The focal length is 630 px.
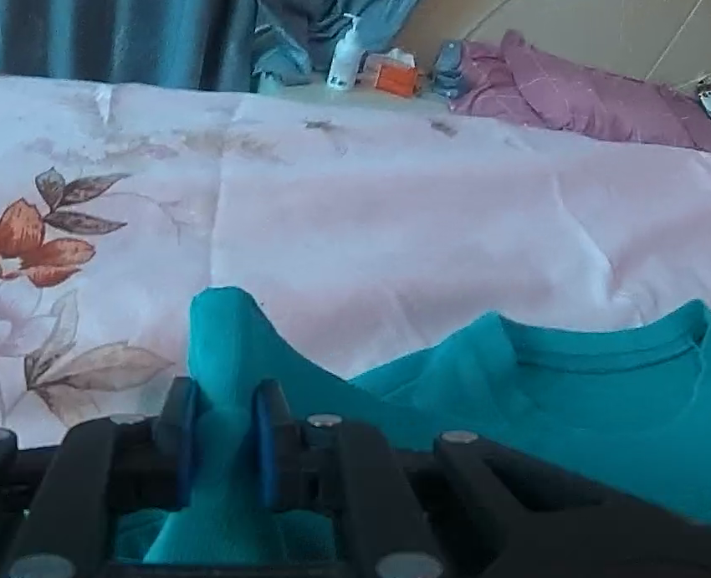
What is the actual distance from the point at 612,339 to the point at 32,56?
4.466ft

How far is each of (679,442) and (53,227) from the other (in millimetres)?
299

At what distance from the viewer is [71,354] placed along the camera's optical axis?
193mm

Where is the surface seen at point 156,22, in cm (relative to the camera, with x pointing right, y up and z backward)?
(-43.7, 60.8, -126.7)

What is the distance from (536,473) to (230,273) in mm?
179

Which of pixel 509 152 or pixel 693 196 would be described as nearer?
pixel 509 152

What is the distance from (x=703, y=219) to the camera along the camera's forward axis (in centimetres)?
47.3

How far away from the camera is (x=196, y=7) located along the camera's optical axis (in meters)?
1.238

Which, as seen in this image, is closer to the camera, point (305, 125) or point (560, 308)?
point (560, 308)

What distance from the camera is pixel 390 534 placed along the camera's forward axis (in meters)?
0.073

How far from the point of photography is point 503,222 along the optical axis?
14.23 inches

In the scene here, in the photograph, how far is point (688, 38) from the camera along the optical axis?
178.6cm

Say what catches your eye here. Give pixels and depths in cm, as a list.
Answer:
- teal shirt (704, 431): 27.2 cm
- pump bottle (345, 54): 134.8 cm
- orange box (392, 71): 141.1 cm

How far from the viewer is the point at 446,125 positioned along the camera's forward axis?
44.1cm

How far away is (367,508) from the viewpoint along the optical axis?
79 millimetres

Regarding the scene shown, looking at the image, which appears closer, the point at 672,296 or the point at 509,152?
the point at 672,296

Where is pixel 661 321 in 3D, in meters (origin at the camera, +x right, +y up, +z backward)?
(0.176, -0.021, -0.325)

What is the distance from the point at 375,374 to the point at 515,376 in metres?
0.066
